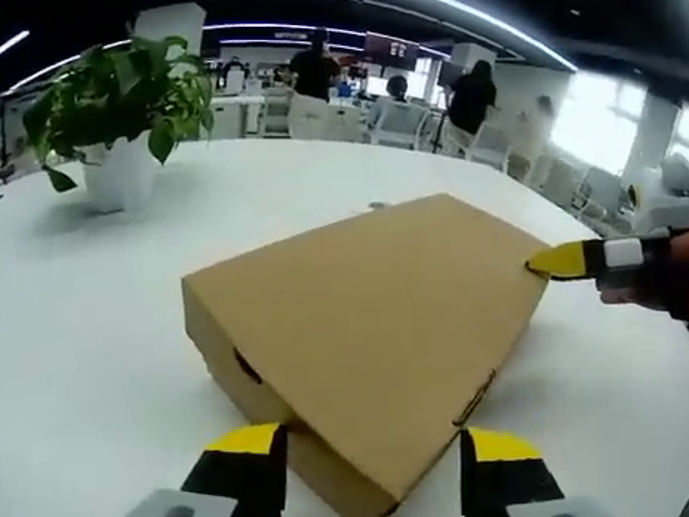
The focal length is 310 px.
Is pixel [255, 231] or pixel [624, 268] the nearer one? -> Pixel [624, 268].
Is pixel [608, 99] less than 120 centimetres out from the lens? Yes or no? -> No.
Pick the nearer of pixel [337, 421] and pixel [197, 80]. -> Pixel [337, 421].
